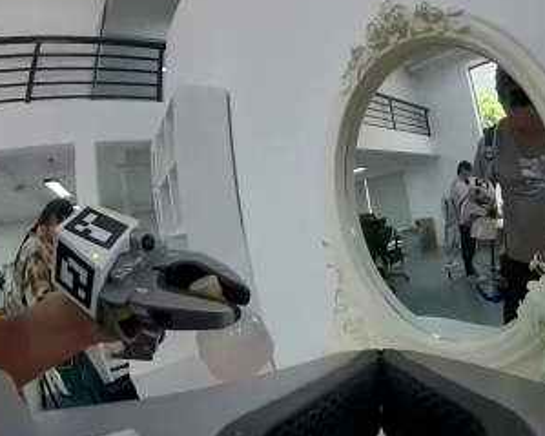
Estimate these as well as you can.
### i need the depth for the spot at pixel [463, 90]
(Unit: centimetres) Leave out the unit.
34.2

### Guess how far the spot at pixel [359, 130] is from the lens. (Unit: centimetres) Leave out the unit.
57.4

### The spot at pixel [531, 258] — depth in centimetres? Leave out the unit.
27.9

### Looking at this photo, what's the depth of the spot at pixel [316, 50] in centimetres? Leave out the unit.
66.3

### How far back from the lens is the spot at pixel [542, 318] in centimetres? Leave out the unit.
16.7

